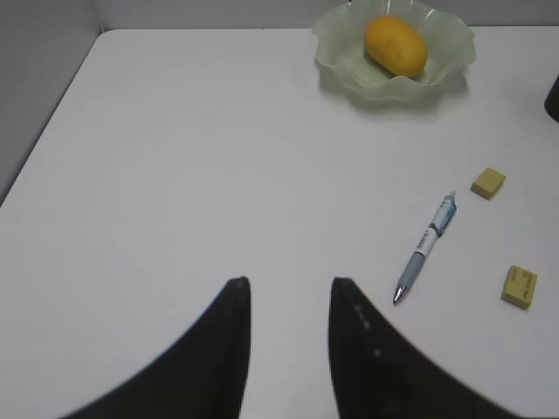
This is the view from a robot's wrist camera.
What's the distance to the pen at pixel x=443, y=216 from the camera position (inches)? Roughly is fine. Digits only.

17

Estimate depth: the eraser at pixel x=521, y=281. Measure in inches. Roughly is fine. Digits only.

15

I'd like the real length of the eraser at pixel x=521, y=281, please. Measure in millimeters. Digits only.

34

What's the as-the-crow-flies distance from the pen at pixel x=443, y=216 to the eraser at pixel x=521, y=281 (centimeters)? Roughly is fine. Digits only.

9

